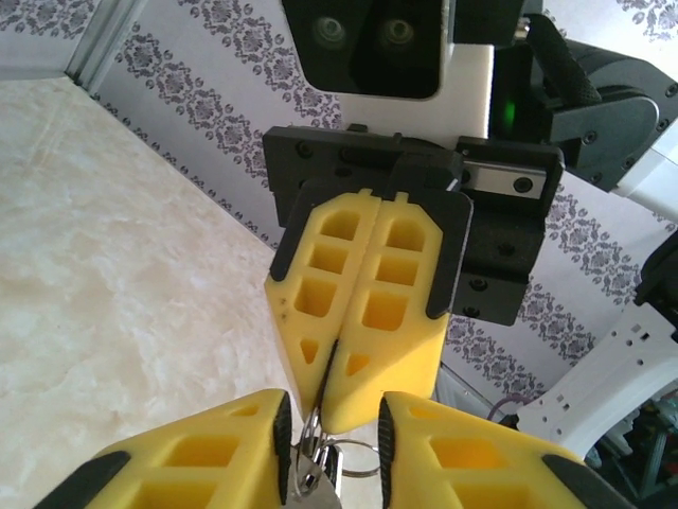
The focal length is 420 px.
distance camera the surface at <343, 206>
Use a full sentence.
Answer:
The camera's distance to the surface at <343, 206> comes out to 124 millimeters.
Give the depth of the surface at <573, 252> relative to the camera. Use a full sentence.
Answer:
The z-distance from the camera to the surface at <573, 252> is 709 millimeters.
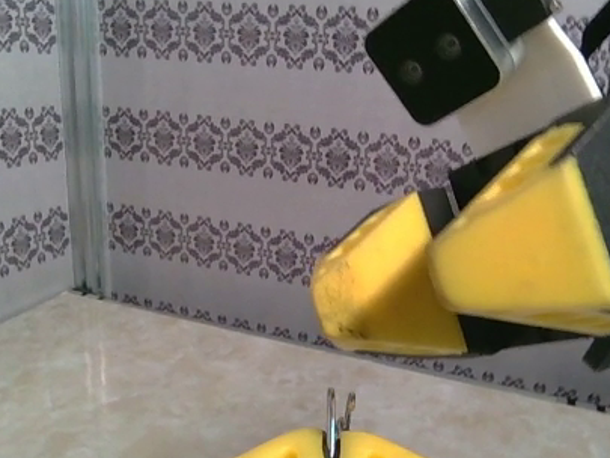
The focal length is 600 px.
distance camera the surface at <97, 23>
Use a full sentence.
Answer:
The camera's distance to the surface at <97, 23> comes out to 778 millimeters.
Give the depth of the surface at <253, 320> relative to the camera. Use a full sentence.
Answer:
The z-distance from the camera to the surface at <253, 320> is 802 millimeters.
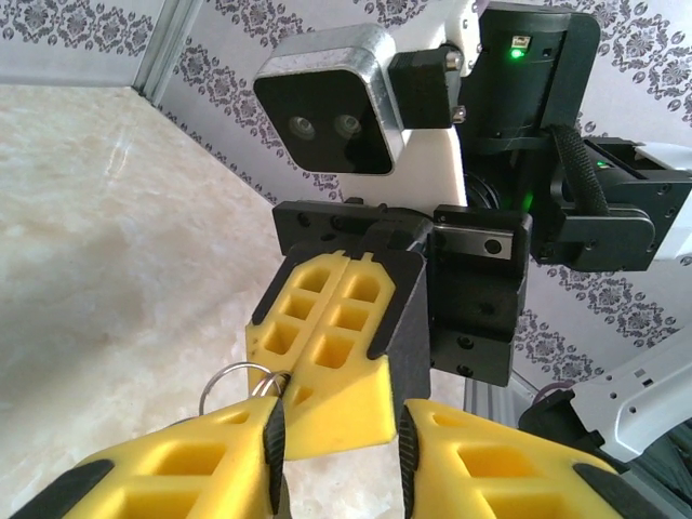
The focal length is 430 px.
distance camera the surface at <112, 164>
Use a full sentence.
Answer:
The camera's distance to the surface at <112, 164> comes out to 516 millimeters.
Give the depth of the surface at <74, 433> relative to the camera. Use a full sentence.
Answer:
The z-distance from the camera to the surface at <74, 433> is 280 millimeters.
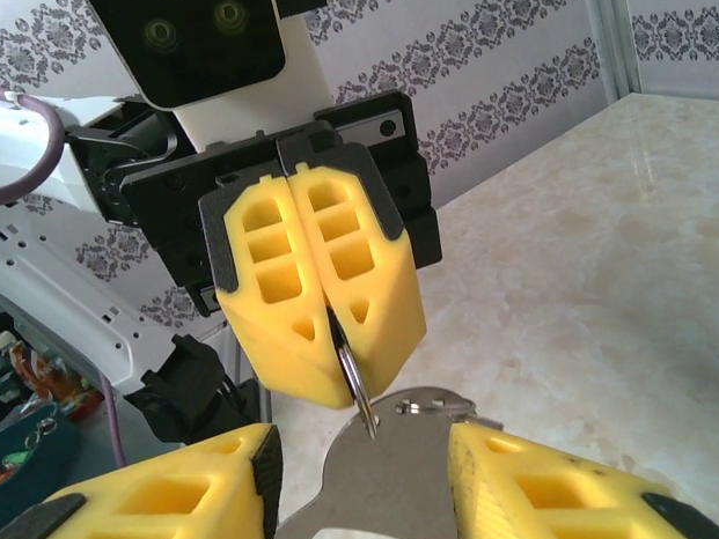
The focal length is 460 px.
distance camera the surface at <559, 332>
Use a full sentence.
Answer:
The camera's distance to the surface at <559, 332> comes out to 431 millimeters.
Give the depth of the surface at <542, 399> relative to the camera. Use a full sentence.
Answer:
The z-distance from the camera to the surface at <542, 399> is 383 millimeters.
